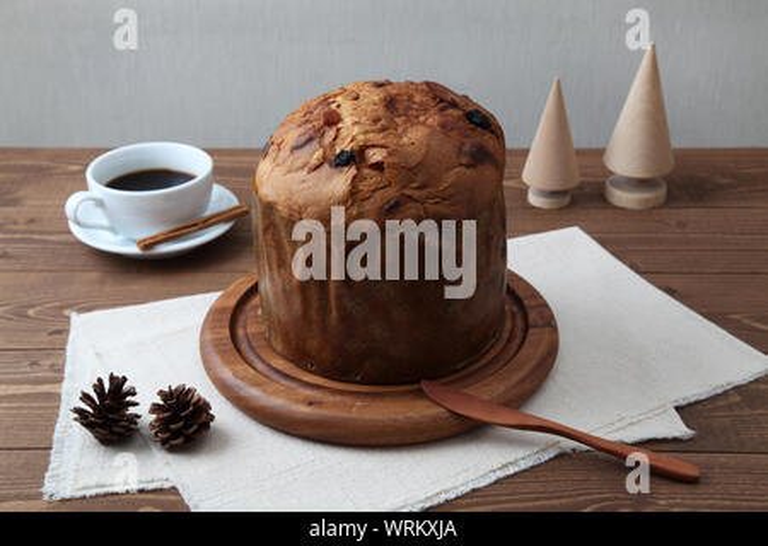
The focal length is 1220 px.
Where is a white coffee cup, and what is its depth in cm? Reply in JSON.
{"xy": [145, 202], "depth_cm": 105.3}
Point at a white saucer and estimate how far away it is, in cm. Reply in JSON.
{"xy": [162, 248], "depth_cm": 106.0}
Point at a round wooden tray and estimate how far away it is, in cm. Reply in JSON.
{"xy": [357, 401], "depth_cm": 85.5}
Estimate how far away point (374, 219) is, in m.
0.838
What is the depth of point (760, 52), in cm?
142.9
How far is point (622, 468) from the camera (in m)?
0.822
